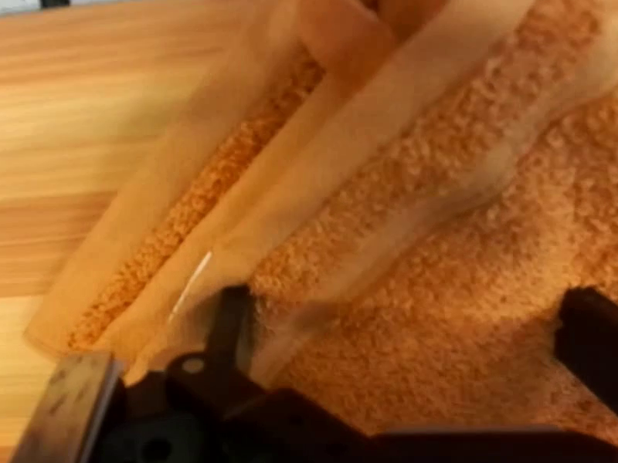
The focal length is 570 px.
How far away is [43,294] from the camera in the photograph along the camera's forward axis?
16.8cm

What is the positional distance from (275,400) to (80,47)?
96 millimetres

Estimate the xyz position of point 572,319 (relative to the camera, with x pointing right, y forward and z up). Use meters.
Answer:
(0.070, 0.150, -0.024)

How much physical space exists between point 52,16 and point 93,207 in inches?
1.92

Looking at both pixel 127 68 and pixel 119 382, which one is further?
pixel 127 68

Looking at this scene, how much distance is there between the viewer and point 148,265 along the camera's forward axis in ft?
0.509

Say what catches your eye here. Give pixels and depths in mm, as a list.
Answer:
- orange towel [478, 217]: 139 mm

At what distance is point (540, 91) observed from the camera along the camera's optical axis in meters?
0.125

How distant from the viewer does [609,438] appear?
15.7 centimetres

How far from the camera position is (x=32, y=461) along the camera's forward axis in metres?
0.086

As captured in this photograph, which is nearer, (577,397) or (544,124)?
(544,124)

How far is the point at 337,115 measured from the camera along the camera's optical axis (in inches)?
5.20

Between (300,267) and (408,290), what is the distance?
0.096ft

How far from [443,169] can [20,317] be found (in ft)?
0.432

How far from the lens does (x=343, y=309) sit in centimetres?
15.3

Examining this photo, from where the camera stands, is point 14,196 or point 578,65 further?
point 14,196

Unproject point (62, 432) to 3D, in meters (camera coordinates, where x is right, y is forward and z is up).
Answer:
(-0.040, 0.092, -0.033)

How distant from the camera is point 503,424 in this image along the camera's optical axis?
0.158 metres
